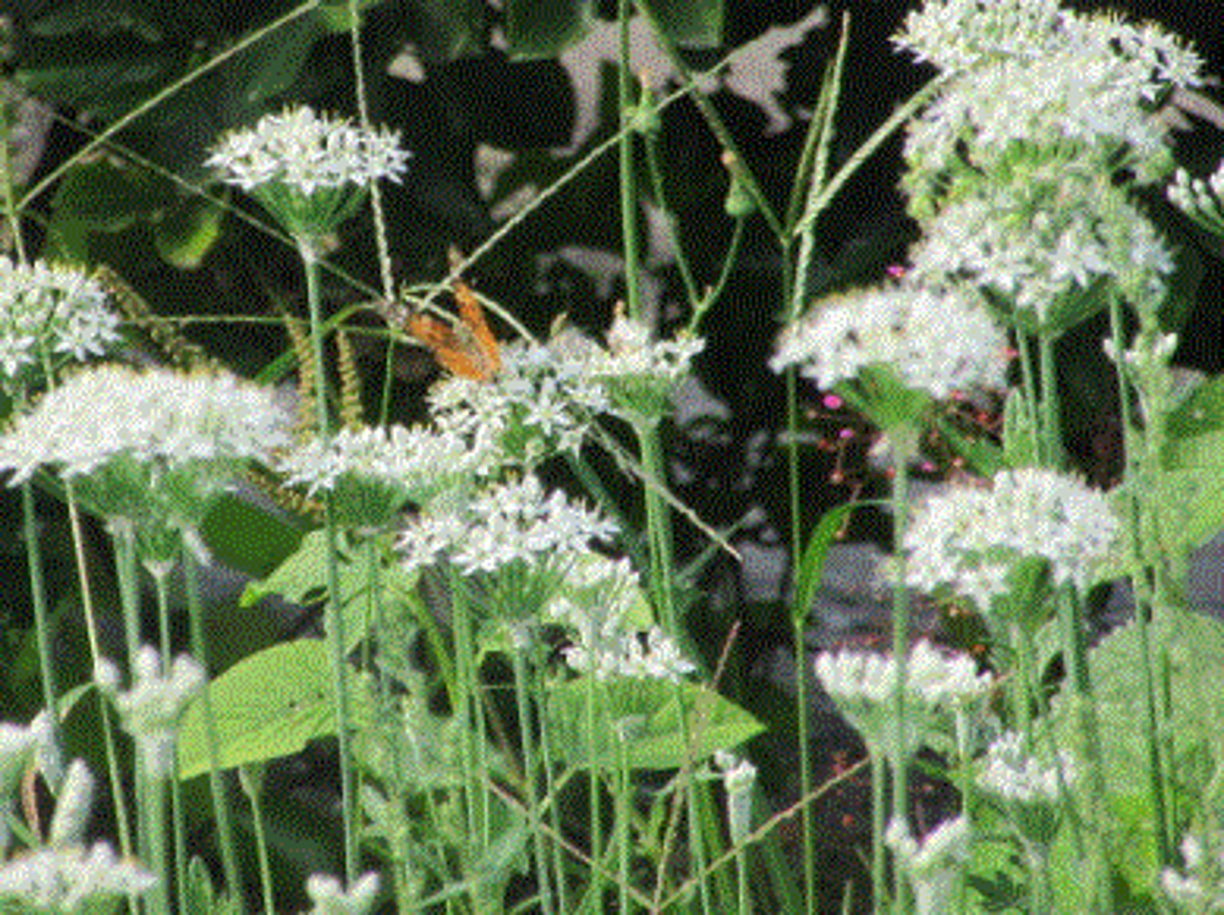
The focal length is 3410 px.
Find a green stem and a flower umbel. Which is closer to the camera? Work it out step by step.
Green stem: at (331, 576), depth ~ 73.4 cm
Flower umbel: at (17, 316), depth ~ 82.0 cm
Depths: 73.4 < 82.0
Closer: green stem
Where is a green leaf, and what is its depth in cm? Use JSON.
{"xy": [643, 724], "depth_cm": 83.1}
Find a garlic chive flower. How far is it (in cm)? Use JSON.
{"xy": [143, 438], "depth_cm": 68.4}
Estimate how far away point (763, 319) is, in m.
1.332
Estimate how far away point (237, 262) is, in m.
1.282
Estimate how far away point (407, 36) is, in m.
1.184
